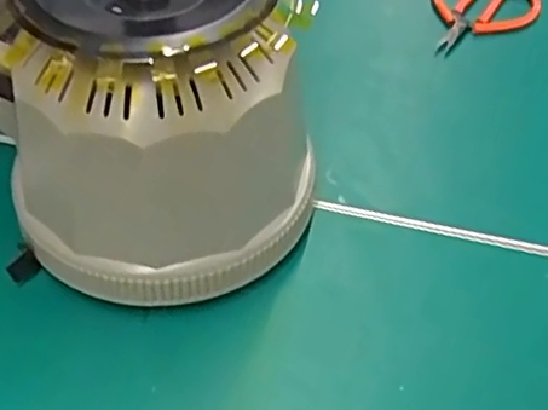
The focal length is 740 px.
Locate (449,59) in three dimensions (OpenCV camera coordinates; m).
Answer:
(0.126, -0.104, 0.525)

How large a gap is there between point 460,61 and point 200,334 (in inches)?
11.22

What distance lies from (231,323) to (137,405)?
0.194 ft

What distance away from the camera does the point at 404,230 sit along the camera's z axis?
1.367 feet

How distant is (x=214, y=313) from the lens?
0.376m

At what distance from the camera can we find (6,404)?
34.5cm

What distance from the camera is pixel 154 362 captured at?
0.357 meters

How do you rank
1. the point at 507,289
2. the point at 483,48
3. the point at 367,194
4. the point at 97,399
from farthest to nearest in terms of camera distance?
the point at 483,48 > the point at 367,194 > the point at 507,289 > the point at 97,399

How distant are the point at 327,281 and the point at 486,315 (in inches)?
3.34

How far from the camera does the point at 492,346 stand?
0.380m

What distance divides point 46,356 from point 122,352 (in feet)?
0.118

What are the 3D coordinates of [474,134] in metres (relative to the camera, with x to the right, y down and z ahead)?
(0.138, -0.048, 0.507)

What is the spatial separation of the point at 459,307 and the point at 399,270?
36 millimetres

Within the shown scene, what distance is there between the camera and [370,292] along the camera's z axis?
1.295ft

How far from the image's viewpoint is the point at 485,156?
0.510 meters

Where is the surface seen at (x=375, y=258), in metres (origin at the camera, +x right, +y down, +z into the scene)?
(0.056, 0.029, 0.407)

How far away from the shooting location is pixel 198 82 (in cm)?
31.1

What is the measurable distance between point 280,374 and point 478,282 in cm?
12.2

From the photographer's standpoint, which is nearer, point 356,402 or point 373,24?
point 356,402

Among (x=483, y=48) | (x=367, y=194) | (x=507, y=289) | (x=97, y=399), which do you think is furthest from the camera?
(x=483, y=48)

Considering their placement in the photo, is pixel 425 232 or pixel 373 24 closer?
pixel 425 232

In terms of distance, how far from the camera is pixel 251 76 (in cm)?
32.2

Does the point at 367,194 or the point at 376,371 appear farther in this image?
the point at 367,194
